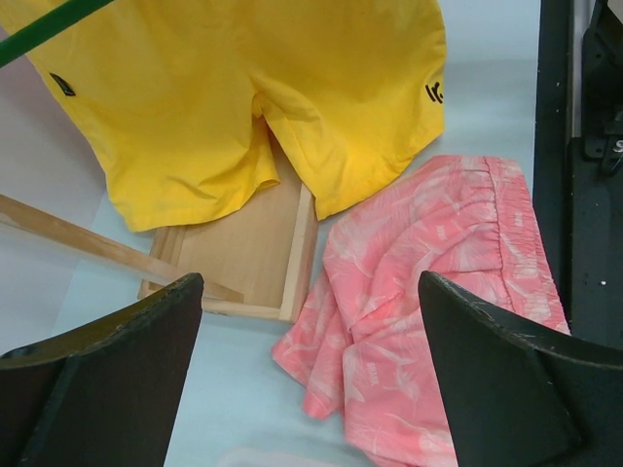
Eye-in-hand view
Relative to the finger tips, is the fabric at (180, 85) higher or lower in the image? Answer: Higher.
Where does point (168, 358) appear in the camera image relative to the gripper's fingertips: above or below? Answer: Below.
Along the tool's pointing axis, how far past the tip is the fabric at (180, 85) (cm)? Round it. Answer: Approximately 39 cm.
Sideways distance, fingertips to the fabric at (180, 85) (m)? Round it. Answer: Left 0.17 m.
